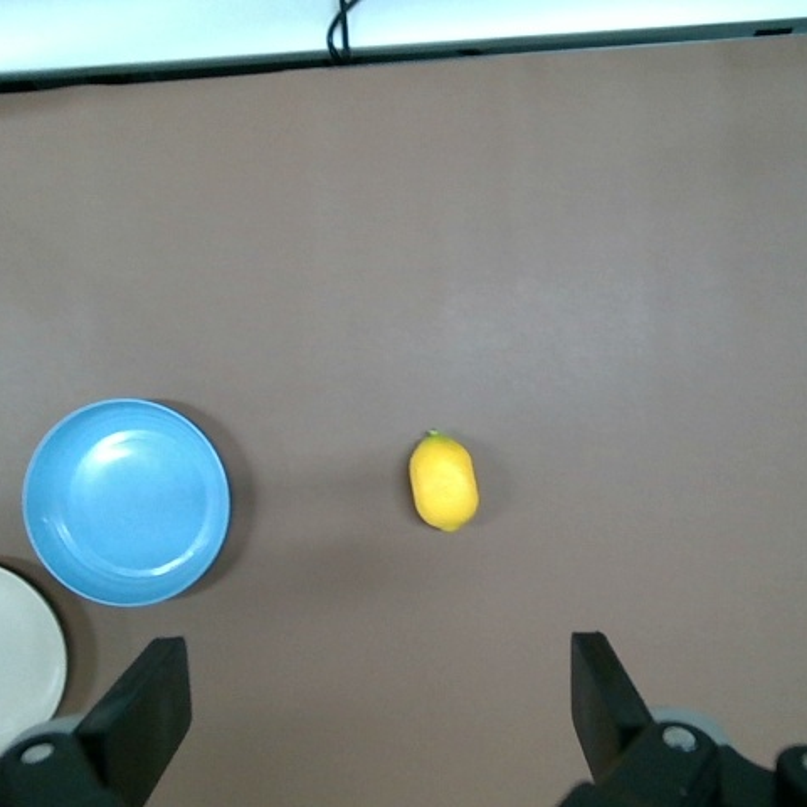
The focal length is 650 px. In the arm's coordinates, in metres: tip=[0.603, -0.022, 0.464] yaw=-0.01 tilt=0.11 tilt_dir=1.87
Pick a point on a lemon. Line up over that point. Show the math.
Lemon: pixel (441, 463)
Where the gripper would land: (423, 466)
Error right in the picture ≈ 0.017 m
Error up in the picture ≈ 0.003 m
Picture right, in the arm's axes = (cos(yaw), sin(yaw)) = (cos(-0.01), sin(-0.01)) = (1.000, -0.010)
Picture up, in the arm's axes = (-sin(yaw), cos(yaw)) = (0.010, 1.000)
Move = error right × picture right + error up × picture up = 0.017 × (1.000, -0.010) + 0.003 × (0.010, 1.000) = (0.017, 0.003) m
Goal = tip + move = (0.603, -0.022) + (0.017, 0.003) = (0.620, -0.019) m
Distance to move = √(0.017² + 0.003²) = 0.017 m
Lined up before the move (within 0.02 m)? 0.017 < 0.02, so yes
